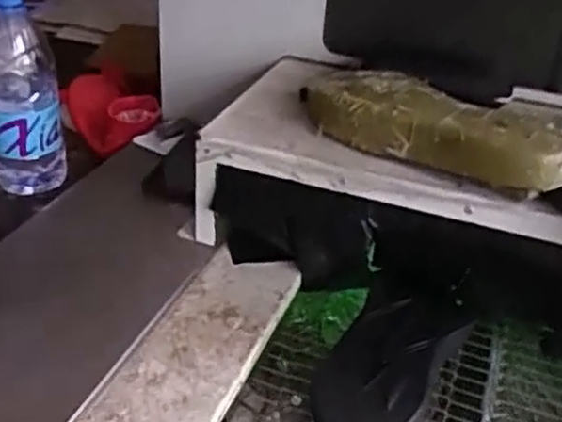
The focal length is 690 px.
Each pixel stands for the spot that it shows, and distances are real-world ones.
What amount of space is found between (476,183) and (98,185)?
1.486 feet

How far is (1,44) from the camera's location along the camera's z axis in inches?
32.21

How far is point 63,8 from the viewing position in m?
1.382

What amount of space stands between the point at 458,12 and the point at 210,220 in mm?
362

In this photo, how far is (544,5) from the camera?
0.762 m

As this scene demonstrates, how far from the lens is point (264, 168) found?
2.199 ft

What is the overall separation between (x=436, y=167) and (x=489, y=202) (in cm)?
5.6

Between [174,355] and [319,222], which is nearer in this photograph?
[174,355]

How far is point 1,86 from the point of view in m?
0.840

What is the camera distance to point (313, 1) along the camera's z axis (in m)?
1.275

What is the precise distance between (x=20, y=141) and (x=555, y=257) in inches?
24.80

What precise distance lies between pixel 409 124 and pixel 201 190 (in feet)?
0.729

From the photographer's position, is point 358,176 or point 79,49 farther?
point 79,49

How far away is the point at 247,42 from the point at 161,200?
0.511m

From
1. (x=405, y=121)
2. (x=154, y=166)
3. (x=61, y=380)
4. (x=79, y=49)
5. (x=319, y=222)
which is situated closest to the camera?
(x=61, y=380)

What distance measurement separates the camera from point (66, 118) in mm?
1014

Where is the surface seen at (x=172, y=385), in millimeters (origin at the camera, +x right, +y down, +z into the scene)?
(-94, 152, 598)

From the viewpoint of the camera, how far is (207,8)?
1102 mm

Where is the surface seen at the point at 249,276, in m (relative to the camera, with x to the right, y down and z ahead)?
(-0.033, 0.070, 0.737)

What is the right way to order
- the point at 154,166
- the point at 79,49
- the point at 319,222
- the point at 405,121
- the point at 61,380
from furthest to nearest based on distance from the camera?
1. the point at 79,49
2. the point at 154,166
3. the point at 319,222
4. the point at 405,121
5. the point at 61,380

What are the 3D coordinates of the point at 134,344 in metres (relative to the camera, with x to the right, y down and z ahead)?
(-0.131, 0.119, 0.614)

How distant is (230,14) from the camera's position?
113.2 cm

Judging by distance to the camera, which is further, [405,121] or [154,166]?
[154,166]
